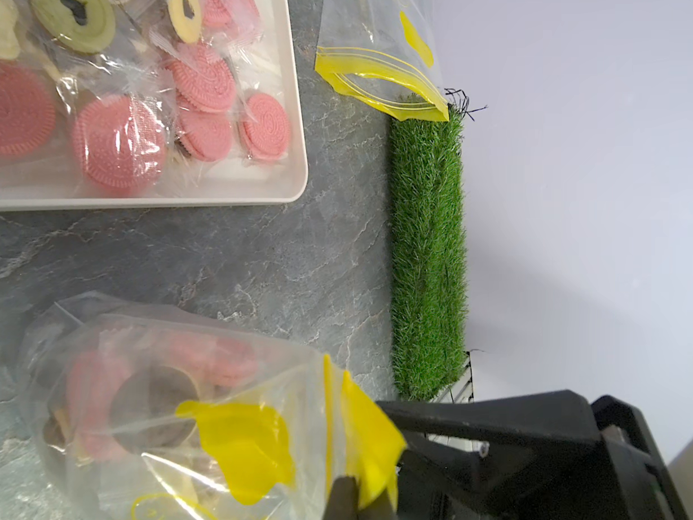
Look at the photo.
Query: Is the ziploc bag seen at <376, 60> positioned on the right of my jaws? Write 1 for yes and 0 for no.
Result: 1
Query: Retreating from the ziploc bag seen at <376, 60>: gripper down or up in the image?
Result: down
Query: With a forward move of 90 centimetres, do the fingertips end up short of where they'd be level with the ziploc bag seen at <376, 60>? Write 1 for yes and 0 for no.
Result: 0
